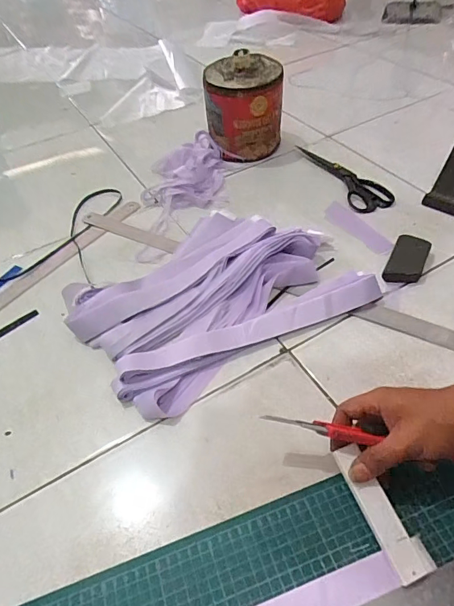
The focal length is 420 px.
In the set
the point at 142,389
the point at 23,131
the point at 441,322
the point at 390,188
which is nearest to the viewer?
the point at 142,389

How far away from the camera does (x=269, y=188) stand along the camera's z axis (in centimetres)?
78.9

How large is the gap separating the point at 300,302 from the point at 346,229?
0.190 m

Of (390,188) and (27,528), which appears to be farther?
(390,188)

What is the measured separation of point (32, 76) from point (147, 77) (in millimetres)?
372

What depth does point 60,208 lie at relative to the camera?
0.758 metres

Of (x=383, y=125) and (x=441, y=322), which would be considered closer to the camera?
(x=441, y=322)

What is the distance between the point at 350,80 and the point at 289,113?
0.323m

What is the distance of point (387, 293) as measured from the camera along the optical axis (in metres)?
0.582

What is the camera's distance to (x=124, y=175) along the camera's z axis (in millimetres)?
820

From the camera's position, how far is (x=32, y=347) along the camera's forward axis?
559mm

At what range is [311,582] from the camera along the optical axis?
358 millimetres

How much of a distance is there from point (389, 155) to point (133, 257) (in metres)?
0.543

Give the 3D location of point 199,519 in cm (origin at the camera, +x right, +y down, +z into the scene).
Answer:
(-2.6, 21.1, 40.7)

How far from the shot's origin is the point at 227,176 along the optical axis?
0.805 m

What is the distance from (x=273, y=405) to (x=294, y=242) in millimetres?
245

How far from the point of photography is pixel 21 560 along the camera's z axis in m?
0.394

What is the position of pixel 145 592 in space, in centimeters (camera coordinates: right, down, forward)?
(-7.2, 25.5, 36.8)

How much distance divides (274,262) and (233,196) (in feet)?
0.727

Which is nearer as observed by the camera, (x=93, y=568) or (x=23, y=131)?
(x=93, y=568)

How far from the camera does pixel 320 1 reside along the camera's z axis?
145.2cm

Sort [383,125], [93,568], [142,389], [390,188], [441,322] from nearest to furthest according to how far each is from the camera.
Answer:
[93,568], [142,389], [441,322], [390,188], [383,125]

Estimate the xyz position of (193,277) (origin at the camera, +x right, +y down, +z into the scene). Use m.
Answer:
(-0.049, -0.038, 0.610)
